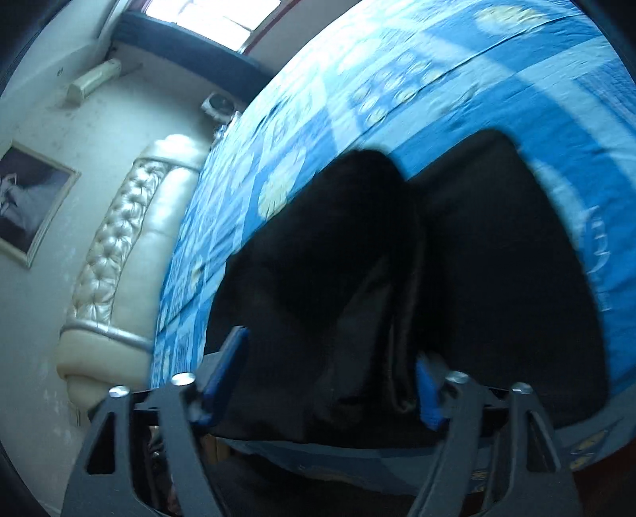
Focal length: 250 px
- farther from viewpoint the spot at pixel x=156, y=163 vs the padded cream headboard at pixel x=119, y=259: The spot at pixel x=156, y=163
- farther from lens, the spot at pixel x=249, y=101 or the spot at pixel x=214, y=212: The spot at pixel x=249, y=101
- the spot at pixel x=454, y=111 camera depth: 6.3 in
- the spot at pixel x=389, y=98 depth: 9.2 in
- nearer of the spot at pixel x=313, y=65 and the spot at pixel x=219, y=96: The spot at pixel x=313, y=65
